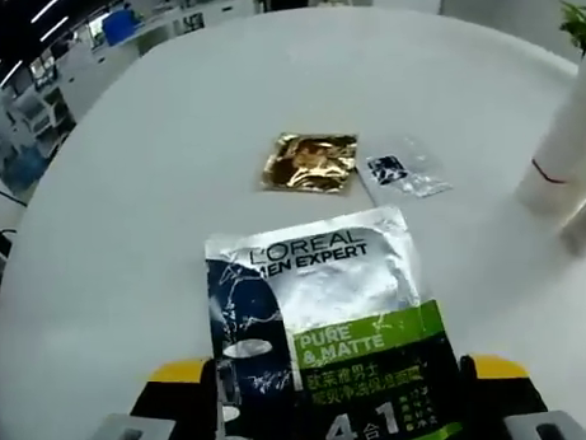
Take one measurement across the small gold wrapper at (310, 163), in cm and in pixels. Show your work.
Real size: about 6.5 cm
Edges: (267, 162), (354, 164)
Size in pixels = sqrt((354 - 267)^2 + (164 - 162)^2) = 87 px
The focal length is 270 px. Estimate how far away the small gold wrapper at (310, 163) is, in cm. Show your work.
Depth = focal length * real size / size in pixels = 270 * 6.5 / 87 = 20.2 cm
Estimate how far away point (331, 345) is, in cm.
12.3
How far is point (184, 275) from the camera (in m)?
0.145
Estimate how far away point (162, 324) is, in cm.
12.9
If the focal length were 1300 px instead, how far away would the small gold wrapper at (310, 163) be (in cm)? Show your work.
Depth = focal length * real size / size in pixels = 1300 * 6.5 / 87 = 97.1 cm
